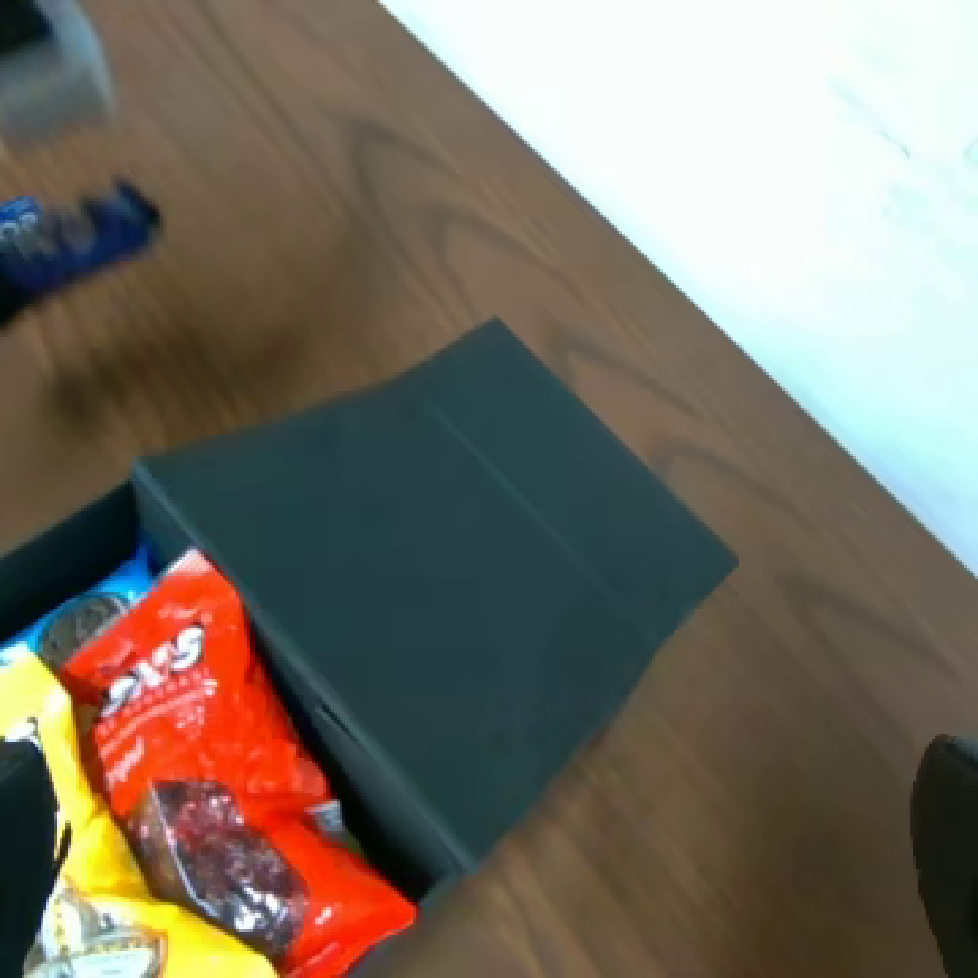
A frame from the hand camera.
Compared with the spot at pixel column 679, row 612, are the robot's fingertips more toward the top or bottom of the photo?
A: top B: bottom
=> B: bottom
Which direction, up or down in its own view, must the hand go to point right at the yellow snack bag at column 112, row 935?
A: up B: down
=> B: down
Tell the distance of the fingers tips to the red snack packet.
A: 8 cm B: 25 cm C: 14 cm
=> B: 25 cm
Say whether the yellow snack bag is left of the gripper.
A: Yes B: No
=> A: Yes
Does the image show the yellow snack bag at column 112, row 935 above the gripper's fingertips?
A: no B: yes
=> A: no
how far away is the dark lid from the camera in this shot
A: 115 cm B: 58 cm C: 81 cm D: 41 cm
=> D: 41 cm
